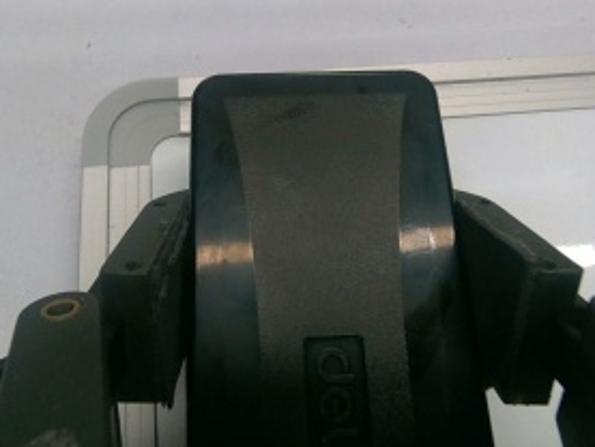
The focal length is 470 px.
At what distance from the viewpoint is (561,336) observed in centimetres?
7.2

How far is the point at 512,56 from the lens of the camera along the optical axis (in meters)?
0.15

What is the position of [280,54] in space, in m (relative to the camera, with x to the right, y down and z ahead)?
(-0.006, -0.053, 0.147)

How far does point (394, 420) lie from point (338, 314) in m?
0.02

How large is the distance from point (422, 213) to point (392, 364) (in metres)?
0.03

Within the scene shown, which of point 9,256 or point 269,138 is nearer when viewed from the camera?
point 269,138

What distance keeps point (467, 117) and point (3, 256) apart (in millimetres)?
131

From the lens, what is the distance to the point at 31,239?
12.0 cm

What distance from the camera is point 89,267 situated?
10.7 cm

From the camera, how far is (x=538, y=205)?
0.417 ft

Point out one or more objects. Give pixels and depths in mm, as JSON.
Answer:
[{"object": "black eraser", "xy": [316, 209], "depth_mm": 82}]

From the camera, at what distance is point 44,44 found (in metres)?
0.14

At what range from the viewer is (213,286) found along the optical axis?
0.255 ft

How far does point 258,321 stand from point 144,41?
109 millimetres

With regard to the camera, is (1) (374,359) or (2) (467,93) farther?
(2) (467,93)

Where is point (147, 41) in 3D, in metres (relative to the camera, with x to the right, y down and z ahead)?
(-0.048, -0.058, 0.145)

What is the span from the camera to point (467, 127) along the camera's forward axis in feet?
0.43
